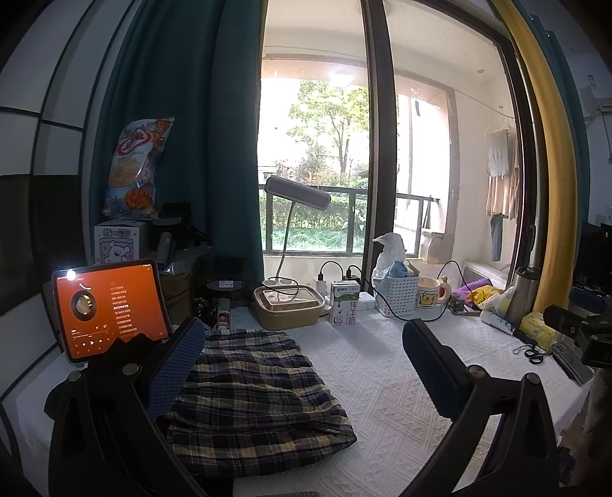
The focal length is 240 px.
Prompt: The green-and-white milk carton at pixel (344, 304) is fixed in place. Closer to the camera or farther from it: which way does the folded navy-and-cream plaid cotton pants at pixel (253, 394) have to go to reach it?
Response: farther

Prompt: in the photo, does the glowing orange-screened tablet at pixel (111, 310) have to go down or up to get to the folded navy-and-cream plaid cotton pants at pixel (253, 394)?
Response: down

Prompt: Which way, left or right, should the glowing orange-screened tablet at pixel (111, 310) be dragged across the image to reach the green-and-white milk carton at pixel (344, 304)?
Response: right

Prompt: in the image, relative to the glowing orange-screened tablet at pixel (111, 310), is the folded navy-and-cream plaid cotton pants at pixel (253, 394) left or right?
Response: right

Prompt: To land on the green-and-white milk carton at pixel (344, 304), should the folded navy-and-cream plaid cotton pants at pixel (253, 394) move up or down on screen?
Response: up

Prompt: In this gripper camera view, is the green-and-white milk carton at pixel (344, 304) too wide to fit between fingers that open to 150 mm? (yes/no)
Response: No.

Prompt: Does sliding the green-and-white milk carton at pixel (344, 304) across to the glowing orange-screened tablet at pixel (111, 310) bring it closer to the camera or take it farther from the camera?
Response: closer

